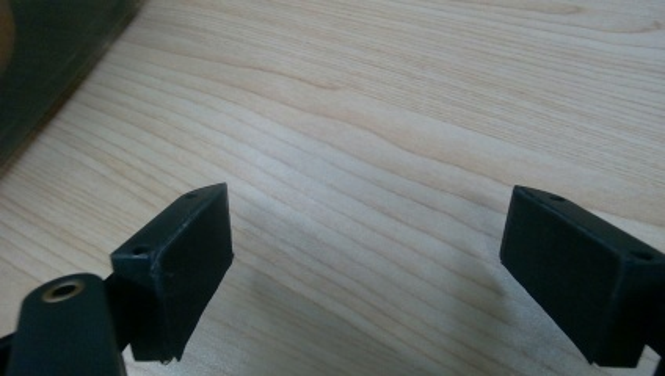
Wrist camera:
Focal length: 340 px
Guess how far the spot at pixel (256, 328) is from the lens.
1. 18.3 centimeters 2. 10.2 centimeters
2.
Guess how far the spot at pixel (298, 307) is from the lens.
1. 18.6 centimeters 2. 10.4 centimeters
2.
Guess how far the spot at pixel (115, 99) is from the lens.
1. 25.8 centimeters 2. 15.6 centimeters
2.
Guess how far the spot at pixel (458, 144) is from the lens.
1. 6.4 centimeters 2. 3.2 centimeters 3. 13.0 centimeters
3.
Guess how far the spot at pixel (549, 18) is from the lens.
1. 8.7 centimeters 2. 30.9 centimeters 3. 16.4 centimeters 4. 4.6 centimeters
3.
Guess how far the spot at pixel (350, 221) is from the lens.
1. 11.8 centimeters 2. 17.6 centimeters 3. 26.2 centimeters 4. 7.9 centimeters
1.
